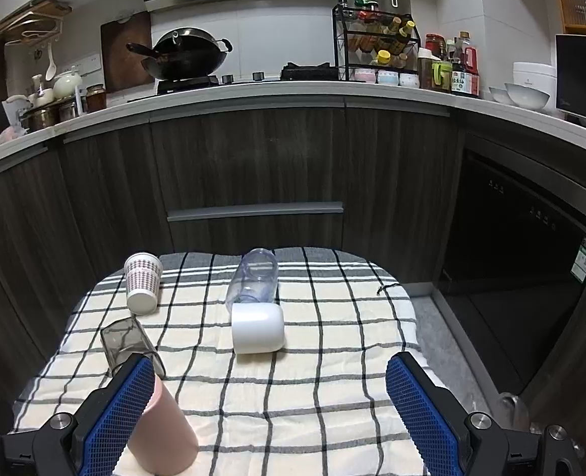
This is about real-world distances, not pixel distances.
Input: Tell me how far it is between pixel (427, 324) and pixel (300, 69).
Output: 41.6 in
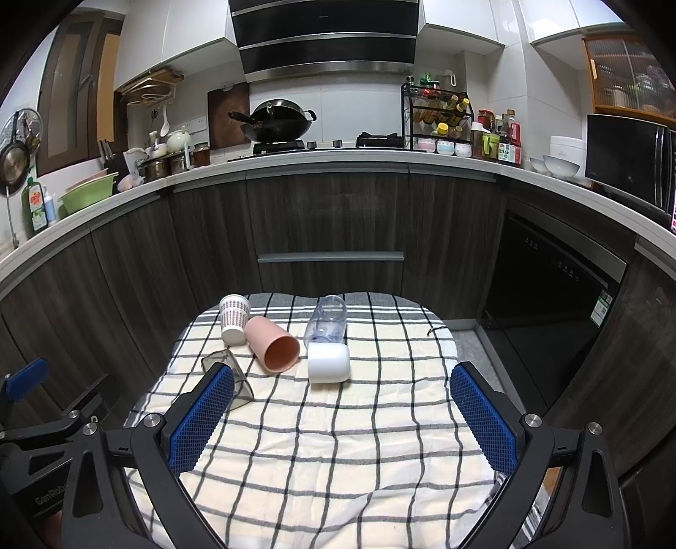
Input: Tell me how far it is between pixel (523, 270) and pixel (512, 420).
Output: 36.4 in
